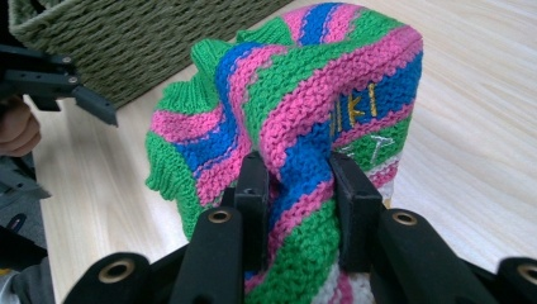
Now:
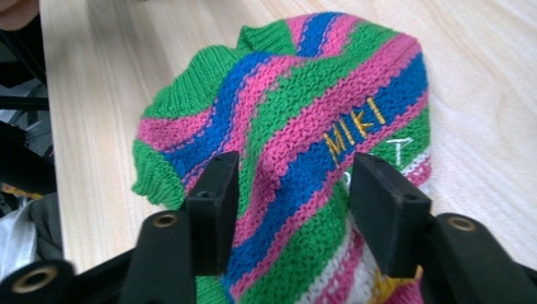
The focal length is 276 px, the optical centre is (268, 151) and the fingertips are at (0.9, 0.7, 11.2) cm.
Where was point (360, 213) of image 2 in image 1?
[224, 250]
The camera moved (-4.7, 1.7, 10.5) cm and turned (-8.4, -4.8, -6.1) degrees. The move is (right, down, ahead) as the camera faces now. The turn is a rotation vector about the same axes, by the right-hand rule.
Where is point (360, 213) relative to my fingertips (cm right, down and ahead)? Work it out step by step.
Match in image 1: (224, 250)
Lens distortion: small
Without the rotation = (224, 250) rotated by (8.4, 4.8, 6.1) degrees = (241, 202)
Shift in x = 241 - 360 = -119 px
Pixels from centre = 241 - 268 = -27 px
Depth = (focal length × move right - pixels from centre × move ahead) / shift = (276 × (-4.7) - (-27) × 10.5) / (-119) = (-1297.2 - (-283.5)) / (-119) = -1013.7 / (-119) = 8.5 cm
Right of the camera = (x - centre x) × depth / focal length = (360 - 268) × 8.5 / 276 = 2.8 cm
Down from the camera = (y - centre y) × depth / focal length = (213 - 151) × 8.5 / 276 = 1.9 cm
Offset = (right, down, depth) - fingertips = (2.8, 1.9, 8.5) - (0.9, 0.7, 11.2) = (1.9, 1.2, -2.7) cm
If I closed now, would that point be between the fingertips? maybe
